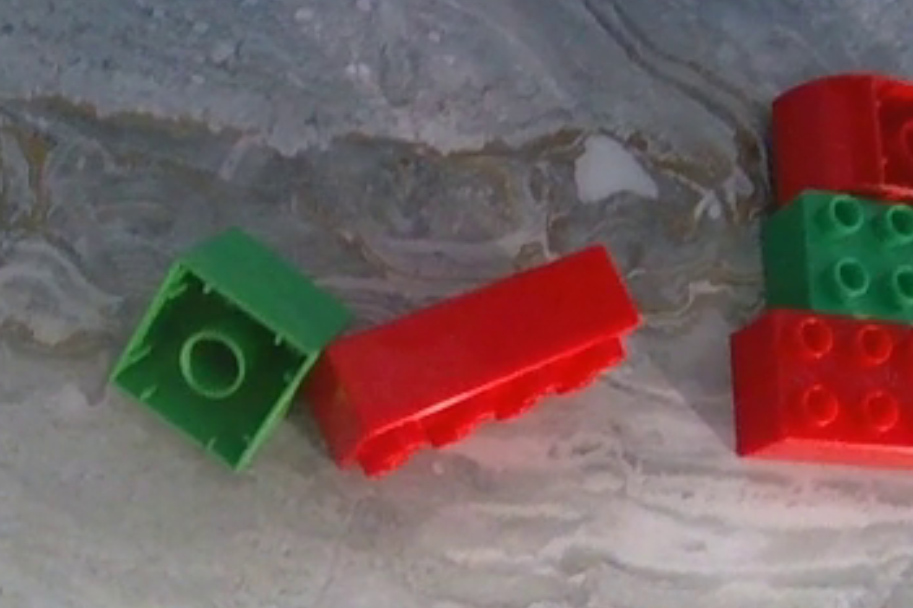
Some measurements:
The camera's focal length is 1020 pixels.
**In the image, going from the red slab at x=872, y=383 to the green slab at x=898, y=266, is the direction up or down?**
up

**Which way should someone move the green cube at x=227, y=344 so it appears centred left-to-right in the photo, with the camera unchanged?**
right

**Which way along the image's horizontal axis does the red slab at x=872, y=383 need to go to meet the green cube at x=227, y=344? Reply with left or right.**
left

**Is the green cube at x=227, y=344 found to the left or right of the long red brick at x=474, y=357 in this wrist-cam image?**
left

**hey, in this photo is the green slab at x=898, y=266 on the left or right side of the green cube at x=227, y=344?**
right

